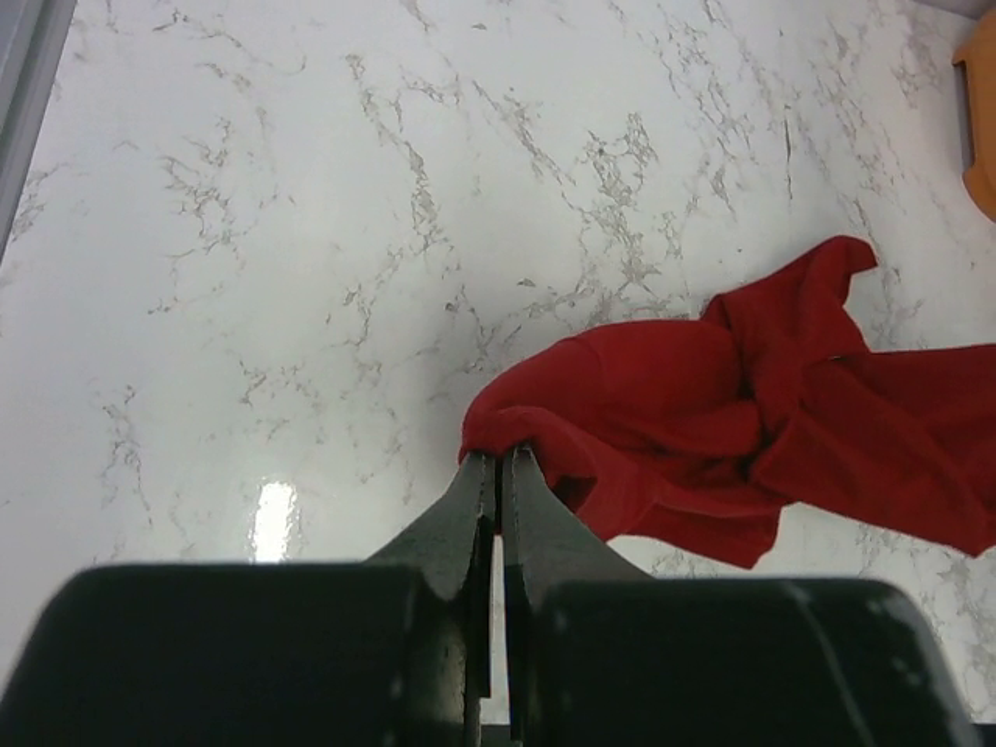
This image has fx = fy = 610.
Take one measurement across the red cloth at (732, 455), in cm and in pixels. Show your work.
Real span ≈ 20.4 cm
Edge pixels: (723, 294), (738, 563)
Apparent span = √((738 - 723)² + (563 - 294)²) = 269 px
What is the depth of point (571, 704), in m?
0.030
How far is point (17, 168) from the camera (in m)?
0.400
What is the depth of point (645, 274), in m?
0.494
